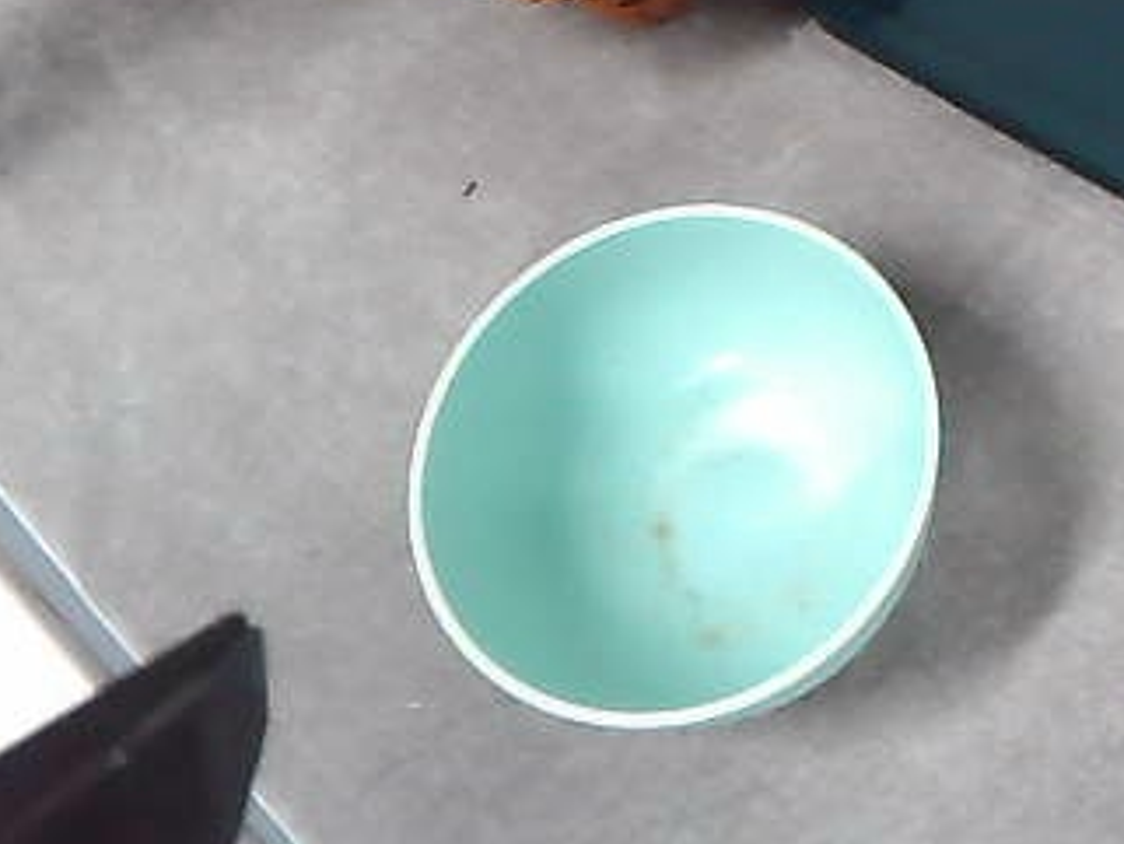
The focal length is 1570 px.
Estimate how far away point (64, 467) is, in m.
0.453
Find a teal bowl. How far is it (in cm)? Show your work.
Pixel: (681, 443)
Opposite edges: (674, 208), (674, 723)
Apparent span = 723 − 208 = 515 px
Actual span ≈ 11.8 cm
Depth = focal length × actual span ÷ apparent span = 1570 × 11.8 ÷ 515 = 36.0 cm
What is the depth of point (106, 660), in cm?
42.7
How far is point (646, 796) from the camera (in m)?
0.364
